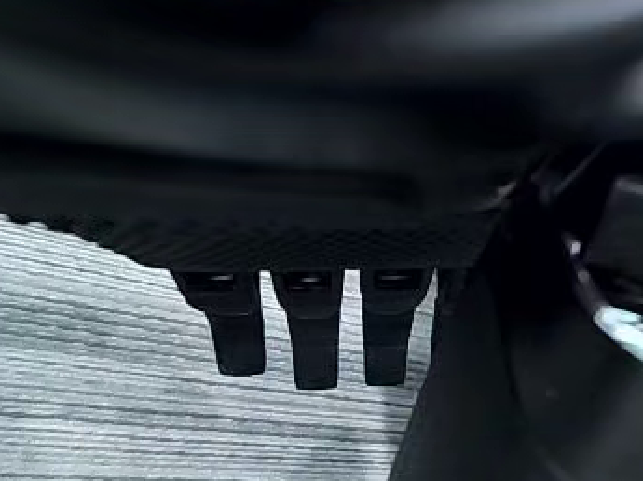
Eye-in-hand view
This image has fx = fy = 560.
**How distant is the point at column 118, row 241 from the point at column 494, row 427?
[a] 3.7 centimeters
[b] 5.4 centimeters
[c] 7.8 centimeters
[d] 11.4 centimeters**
[b] 5.4 centimeters

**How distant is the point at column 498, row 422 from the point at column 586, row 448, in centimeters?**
1.0 centimeters

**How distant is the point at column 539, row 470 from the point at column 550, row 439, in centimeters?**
0.4 centimeters

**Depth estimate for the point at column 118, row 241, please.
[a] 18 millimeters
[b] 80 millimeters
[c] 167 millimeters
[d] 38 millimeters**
[b] 80 millimeters

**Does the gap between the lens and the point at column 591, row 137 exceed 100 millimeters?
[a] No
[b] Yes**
[a] No

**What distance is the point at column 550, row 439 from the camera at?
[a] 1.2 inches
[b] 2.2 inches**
[b] 2.2 inches

